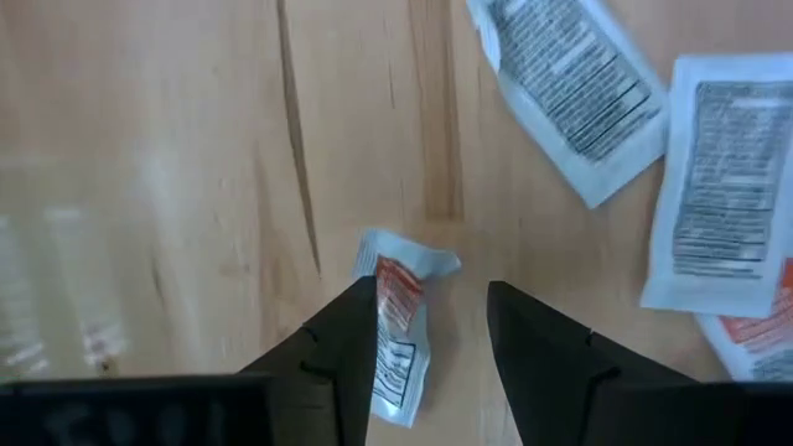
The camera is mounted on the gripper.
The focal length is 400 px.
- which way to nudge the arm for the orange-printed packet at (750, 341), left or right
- right
